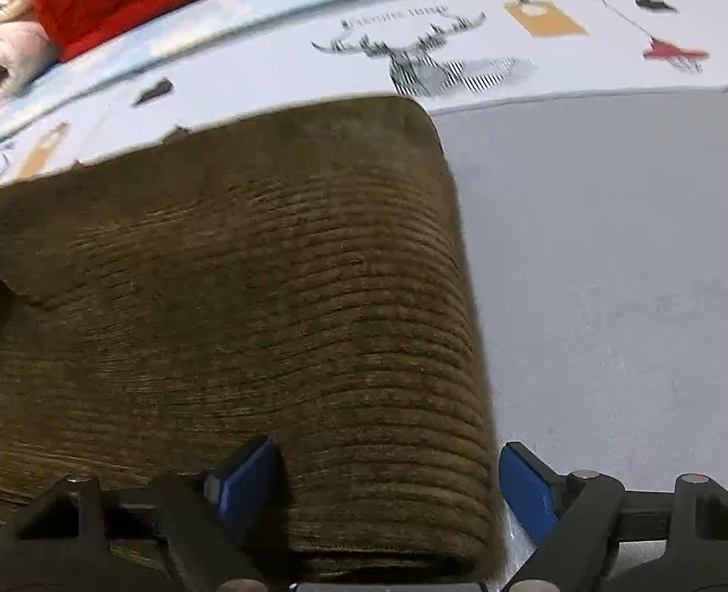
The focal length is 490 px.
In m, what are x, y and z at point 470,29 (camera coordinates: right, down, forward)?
(0.106, -0.280, 0.457)

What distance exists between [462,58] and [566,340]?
31.3 cm

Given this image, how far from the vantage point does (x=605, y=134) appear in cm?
30.0

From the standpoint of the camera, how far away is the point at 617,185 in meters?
0.266

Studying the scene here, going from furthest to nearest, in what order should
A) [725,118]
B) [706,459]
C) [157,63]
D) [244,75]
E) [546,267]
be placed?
1. [157,63]
2. [244,75]
3. [725,118]
4. [546,267]
5. [706,459]

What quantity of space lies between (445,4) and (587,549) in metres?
0.606

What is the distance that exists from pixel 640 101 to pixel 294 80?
12.57 inches

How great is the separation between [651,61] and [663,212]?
227 mm

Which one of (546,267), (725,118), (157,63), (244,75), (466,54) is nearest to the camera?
(546,267)

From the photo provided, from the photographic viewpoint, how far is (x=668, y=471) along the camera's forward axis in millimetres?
160

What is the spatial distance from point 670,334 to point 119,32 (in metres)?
1.028

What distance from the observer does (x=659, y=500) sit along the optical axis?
0.259ft

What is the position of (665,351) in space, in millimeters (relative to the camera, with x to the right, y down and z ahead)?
(136, 23, 194)

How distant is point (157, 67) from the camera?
0.613 m

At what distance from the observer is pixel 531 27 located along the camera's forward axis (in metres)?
0.440

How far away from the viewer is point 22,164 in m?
0.535

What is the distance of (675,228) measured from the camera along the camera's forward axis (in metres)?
0.237

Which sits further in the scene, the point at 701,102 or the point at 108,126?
the point at 108,126

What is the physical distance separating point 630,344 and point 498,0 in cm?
49.3

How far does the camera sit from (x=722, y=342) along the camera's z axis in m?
0.189

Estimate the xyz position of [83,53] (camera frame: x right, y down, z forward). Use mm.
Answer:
(-579, -506, 814)

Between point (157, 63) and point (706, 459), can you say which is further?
point (157, 63)

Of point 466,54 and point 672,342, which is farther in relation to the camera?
point 466,54
